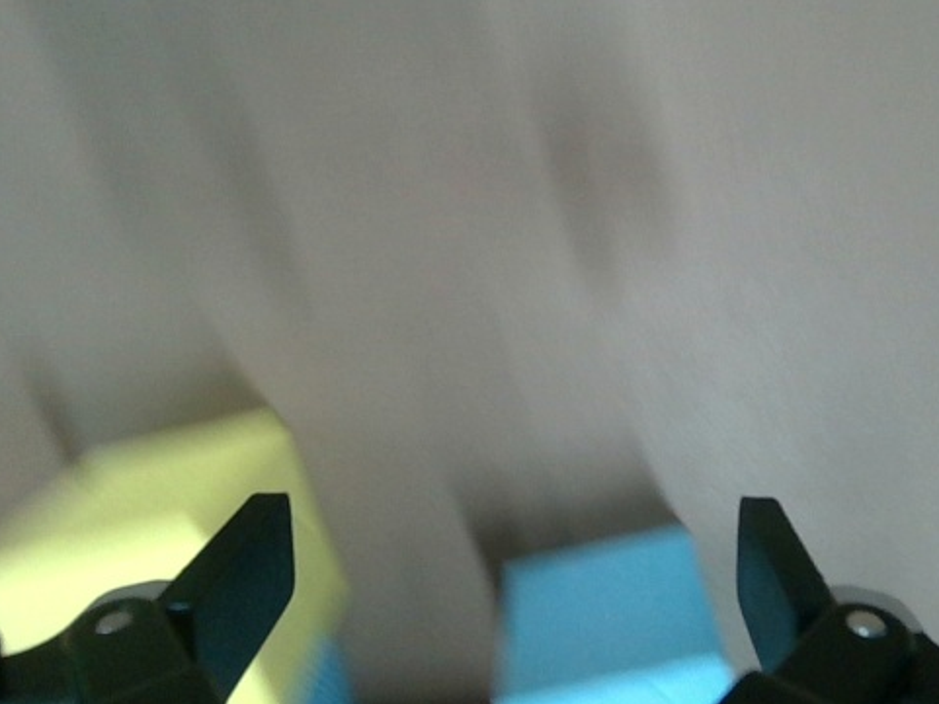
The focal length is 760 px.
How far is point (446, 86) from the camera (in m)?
0.22
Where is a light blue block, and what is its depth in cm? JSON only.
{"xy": [610, 626], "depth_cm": 21.1}
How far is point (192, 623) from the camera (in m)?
0.11
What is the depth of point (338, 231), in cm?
22.6
